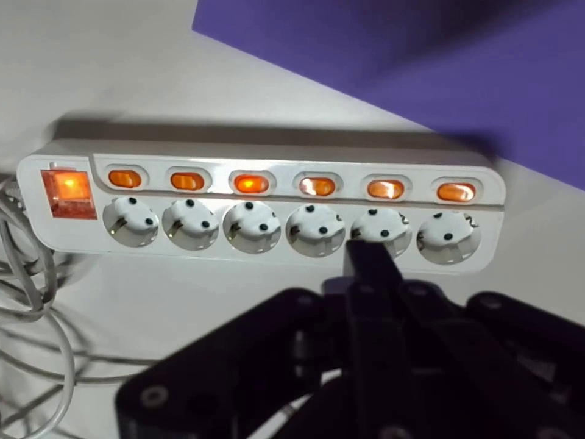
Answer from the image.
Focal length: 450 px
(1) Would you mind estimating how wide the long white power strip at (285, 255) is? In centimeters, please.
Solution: It measures about 9 cm.
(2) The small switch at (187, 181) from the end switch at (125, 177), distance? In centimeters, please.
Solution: Approximately 4 cm.
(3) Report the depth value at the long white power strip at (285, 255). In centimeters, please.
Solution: It's 31 cm away.
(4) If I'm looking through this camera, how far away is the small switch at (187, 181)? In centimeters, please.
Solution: I'd say 28 cm.
